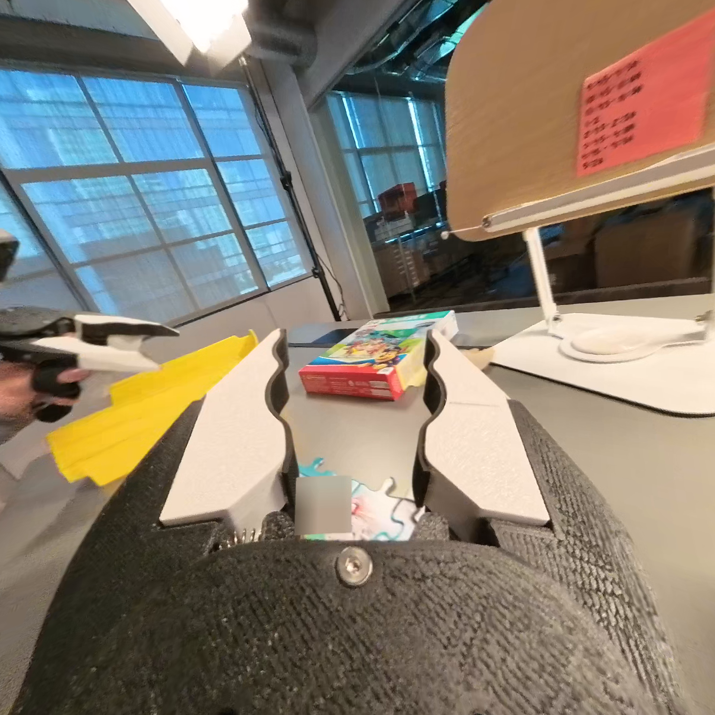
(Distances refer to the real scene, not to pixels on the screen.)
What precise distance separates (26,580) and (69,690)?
1.353ft

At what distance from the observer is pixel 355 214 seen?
365.6cm

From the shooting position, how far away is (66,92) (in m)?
2.297

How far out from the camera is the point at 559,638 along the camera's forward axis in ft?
0.139

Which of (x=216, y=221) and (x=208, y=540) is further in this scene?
(x=216, y=221)

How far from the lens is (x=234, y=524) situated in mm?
63

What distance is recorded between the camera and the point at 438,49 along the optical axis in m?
3.572

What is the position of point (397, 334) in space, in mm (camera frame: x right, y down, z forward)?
(66, -38, 486)

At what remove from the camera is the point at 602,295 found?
2154mm

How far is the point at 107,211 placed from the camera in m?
2.472

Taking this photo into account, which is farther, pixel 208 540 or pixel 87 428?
pixel 87 428

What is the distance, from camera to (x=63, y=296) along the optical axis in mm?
2300

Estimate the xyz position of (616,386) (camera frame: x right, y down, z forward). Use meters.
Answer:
(0.230, 0.026, 0.266)

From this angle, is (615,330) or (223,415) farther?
(615,330)

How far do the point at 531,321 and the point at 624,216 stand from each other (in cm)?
319.5

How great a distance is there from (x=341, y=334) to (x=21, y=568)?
60.9cm

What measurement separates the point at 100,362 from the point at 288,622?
337 millimetres

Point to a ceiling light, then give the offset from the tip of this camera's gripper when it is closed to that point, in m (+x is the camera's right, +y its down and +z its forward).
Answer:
(201, 27), offset (-0.426, -0.887, 0.665)

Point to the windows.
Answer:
(135,193)
